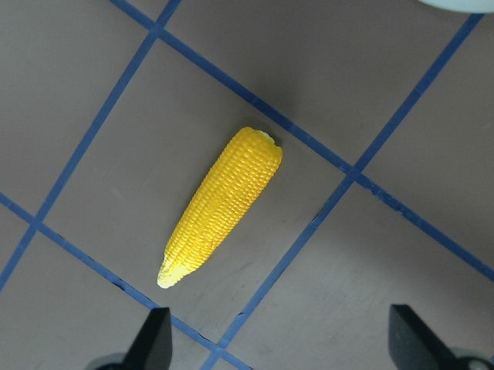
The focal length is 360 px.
Query: will need to grip the corn, how wide is it
In m, please.
Result: 0.046 metres
Query: Please, the length of the corn? In m, please.
Result: 0.182 metres
Query: Report the depth value at the corn. In m, please.
Result: 0.308 metres
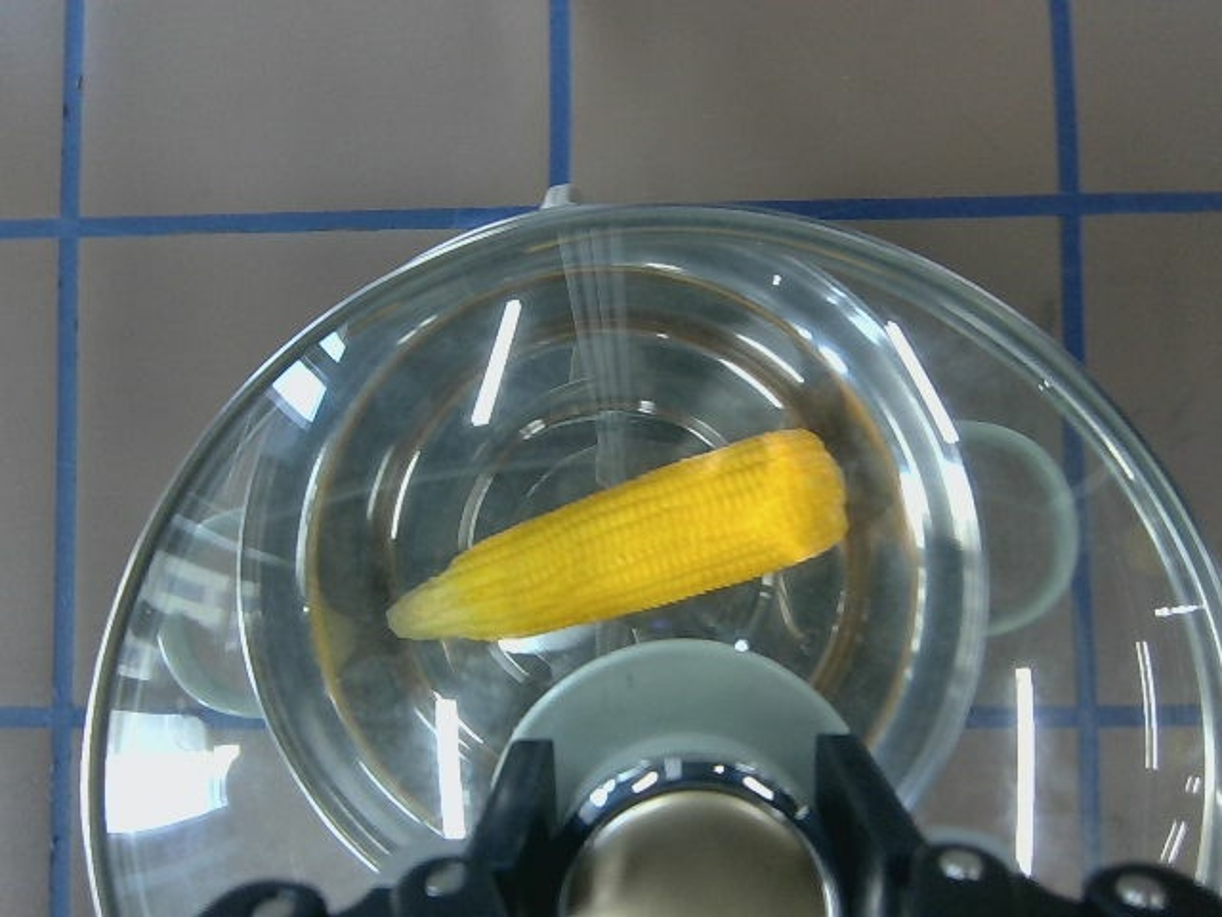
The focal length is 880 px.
Query: Report the depth value at the lid. In m, please.
Result: 0.406 metres
